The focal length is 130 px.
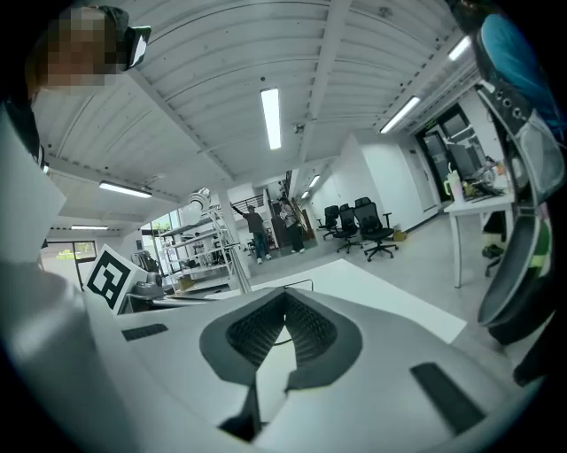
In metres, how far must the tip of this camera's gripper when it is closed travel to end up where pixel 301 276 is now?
0.565

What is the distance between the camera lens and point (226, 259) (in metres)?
2.936

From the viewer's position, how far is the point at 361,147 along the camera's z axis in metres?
2.745

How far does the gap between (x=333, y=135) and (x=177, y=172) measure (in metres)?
3.790

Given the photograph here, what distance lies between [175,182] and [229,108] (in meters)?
2.379

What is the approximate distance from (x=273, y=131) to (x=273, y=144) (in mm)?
327

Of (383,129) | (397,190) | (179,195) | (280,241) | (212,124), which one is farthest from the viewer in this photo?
(280,241)

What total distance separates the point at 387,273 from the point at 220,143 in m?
3.426

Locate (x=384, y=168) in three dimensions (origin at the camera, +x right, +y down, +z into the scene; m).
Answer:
(2.439, -1.331, 2.708)

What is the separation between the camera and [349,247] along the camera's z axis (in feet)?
9.989

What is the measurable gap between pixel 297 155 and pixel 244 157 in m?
1.484

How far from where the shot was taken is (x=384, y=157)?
8.947 feet

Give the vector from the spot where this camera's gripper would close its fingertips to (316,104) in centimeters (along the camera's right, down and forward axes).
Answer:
(51.4, -192.5, 157.3)

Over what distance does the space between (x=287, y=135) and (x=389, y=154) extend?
2677 mm

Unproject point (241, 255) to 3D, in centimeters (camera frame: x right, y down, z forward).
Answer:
(-115.5, 87.3, 341.3)

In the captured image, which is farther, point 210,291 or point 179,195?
point 179,195

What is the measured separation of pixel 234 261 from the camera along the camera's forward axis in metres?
0.446

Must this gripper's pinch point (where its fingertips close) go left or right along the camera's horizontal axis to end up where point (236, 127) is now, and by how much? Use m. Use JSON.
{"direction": "left", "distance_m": 0.830}

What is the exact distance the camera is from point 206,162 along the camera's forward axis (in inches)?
99.92

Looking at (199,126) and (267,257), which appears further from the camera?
(267,257)

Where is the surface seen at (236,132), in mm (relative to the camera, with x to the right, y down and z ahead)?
(-857, -1624, 2055)

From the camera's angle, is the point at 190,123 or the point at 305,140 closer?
the point at 190,123

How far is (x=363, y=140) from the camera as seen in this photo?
2.757 meters

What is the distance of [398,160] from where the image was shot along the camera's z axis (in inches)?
107.14

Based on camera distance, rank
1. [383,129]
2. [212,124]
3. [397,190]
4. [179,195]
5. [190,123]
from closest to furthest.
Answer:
[190,123] < [212,124] < [383,129] < [397,190] < [179,195]

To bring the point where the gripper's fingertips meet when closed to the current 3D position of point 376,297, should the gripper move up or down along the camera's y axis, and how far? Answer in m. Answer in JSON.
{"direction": "down", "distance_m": 0.151}

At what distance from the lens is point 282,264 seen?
11.380 feet
